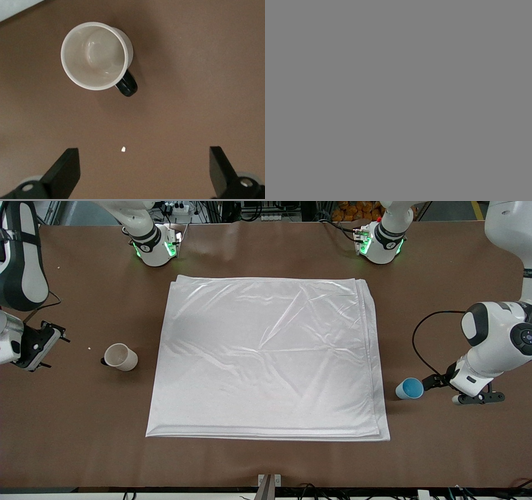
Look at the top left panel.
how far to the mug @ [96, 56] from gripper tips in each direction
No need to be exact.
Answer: left: 10 centimeters; up: 6 centimeters; forward: 23 centimeters
